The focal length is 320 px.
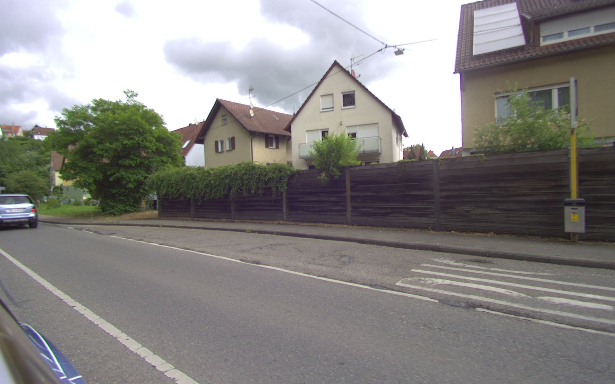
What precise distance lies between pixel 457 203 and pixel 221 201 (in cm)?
1026

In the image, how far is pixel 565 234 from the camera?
7.36 m

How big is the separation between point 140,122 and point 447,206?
52.2 feet

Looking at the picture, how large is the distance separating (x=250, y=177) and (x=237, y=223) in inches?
77.6

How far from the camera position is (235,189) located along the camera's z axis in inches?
568

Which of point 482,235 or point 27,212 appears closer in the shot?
point 482,235

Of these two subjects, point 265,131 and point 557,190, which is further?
point 265,131

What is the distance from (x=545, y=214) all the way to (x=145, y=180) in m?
19.9

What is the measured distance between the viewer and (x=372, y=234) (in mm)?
9072

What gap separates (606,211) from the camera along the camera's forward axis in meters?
6.90

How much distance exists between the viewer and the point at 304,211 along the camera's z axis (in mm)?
12342

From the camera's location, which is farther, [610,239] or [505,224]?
[505,224]

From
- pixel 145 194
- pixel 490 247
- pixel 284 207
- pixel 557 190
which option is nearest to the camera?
pixel 490 247

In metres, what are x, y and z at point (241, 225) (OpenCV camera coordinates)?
(-2.46, 1.35, 12.84)

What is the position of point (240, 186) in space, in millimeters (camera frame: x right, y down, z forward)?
(-2717, -211, 13907)

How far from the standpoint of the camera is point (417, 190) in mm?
9580

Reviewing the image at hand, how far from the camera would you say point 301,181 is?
1246 centimetres

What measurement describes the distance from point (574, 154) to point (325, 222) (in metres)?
7.26

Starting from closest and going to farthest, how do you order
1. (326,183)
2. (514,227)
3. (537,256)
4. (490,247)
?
(537,256)
(490,247)
(514,227)
(326,183)

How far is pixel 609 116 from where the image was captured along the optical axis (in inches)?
502

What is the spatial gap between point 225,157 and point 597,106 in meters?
26.5

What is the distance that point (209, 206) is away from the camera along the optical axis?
1569cm

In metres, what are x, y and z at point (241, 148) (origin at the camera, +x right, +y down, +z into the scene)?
(-5.56, -3.73, 29.22)
